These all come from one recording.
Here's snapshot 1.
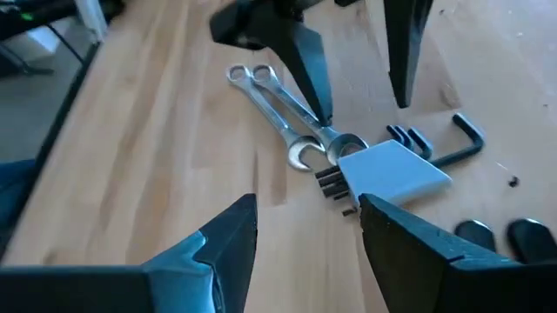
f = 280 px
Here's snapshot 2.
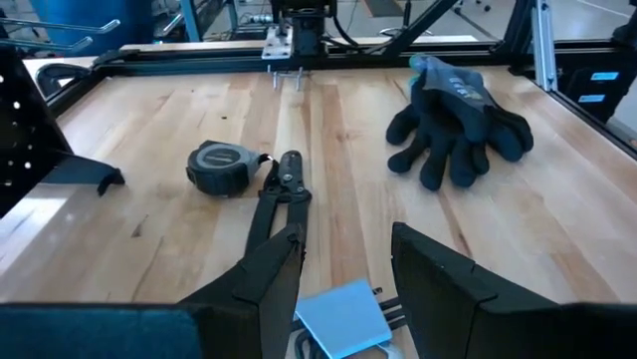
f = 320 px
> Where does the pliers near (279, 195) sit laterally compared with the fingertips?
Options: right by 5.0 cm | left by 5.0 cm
left by 5.0 cm
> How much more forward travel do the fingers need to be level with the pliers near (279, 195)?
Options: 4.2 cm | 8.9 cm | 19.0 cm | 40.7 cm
19.0 cm
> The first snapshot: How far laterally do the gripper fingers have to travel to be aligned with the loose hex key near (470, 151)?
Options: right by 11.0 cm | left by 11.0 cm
right by 11.0 cm
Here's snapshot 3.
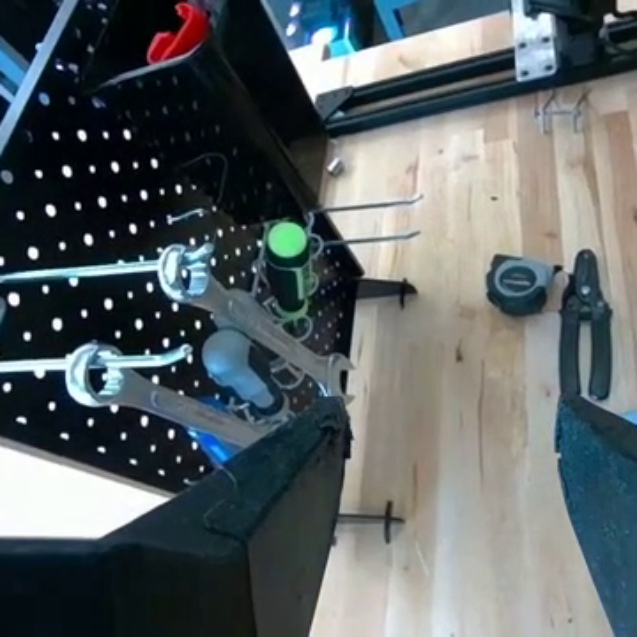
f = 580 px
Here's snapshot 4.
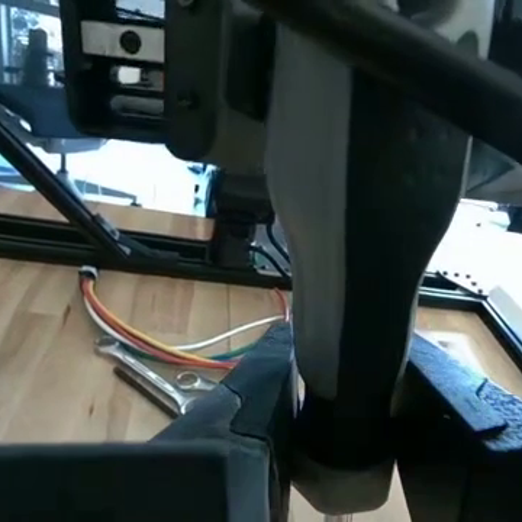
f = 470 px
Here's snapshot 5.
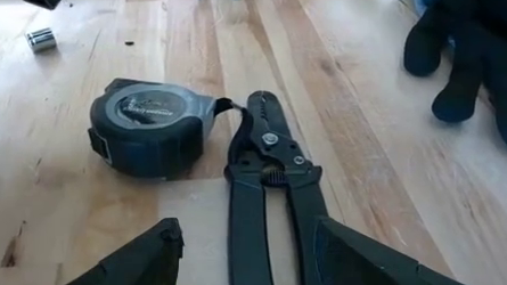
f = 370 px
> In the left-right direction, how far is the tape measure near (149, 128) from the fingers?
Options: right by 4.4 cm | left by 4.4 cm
left by 4.4 cm
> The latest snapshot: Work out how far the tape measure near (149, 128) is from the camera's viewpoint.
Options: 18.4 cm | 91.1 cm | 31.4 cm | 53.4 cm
18.4 cm
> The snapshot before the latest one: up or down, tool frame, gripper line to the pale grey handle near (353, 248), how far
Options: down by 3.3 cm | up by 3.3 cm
up by 3.3 cm
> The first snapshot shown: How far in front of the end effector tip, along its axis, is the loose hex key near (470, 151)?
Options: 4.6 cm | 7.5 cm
7.5 cm
